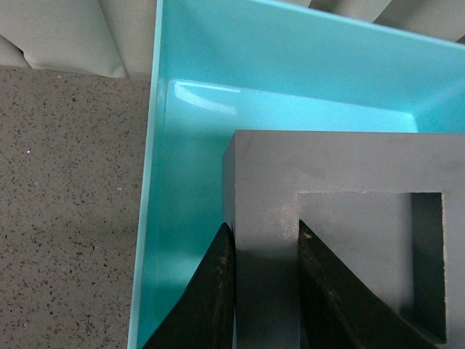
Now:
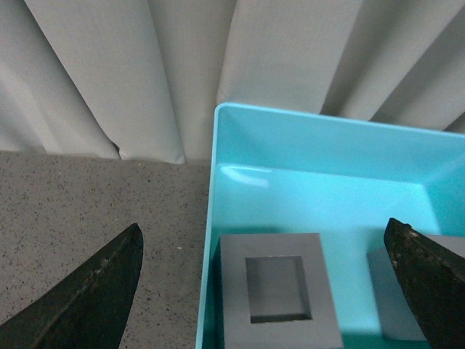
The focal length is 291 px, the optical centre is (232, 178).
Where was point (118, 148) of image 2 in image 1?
[21, 52]
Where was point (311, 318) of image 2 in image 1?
hidden
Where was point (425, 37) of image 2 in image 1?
out of view
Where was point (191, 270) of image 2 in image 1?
[135, 216]
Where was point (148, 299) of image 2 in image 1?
[79, 254]
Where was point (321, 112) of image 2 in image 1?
[310, 6]
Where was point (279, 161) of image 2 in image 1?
[249, 77]
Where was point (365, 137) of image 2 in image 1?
[361, 46]
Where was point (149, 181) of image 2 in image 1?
[74, 100]
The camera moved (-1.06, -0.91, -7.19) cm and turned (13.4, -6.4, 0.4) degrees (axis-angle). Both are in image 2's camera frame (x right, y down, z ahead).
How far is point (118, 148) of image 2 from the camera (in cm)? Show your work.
Same point in image 1: (21, 52)
Lens distortion: small
With the camera's turn undone = (21, 52) rotated by (-13.4, 6.4, -0.4) degrees = (78, 133)
Parallax in x = 78 - 118 = -40 px
Pixels from centre = 78 - 232 = -154 px
Depth = (focal length * move right - pixels from centre * move ahead) / parallax = (291 * (-1.06) - (-154) * (-7.19)) / (-40) = (-308.46 - 1107.26) / (-40) = -1415.72 / (-40) = 35.4 cm
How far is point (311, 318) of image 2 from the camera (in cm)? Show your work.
Same point in image 1: hidden, so can't triangulate
Estimated depth ≈ 22.6 cm
